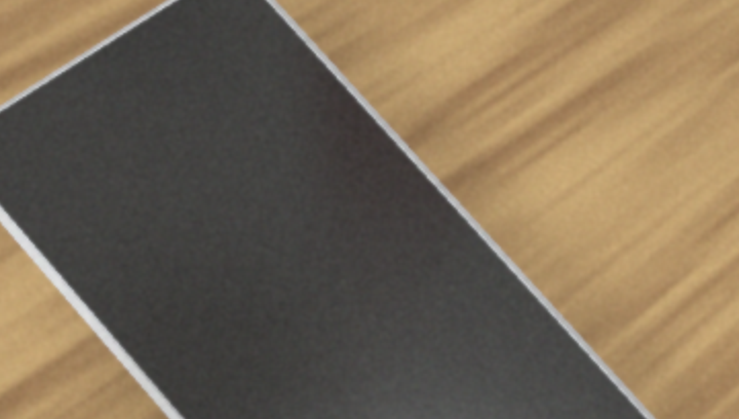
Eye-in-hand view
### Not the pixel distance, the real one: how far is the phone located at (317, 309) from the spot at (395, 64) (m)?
0.063

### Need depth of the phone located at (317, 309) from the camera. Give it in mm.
191

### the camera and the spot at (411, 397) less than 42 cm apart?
yes

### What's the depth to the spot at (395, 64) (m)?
0.217

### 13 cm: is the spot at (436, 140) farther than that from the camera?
yes

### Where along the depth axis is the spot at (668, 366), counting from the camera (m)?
0.197

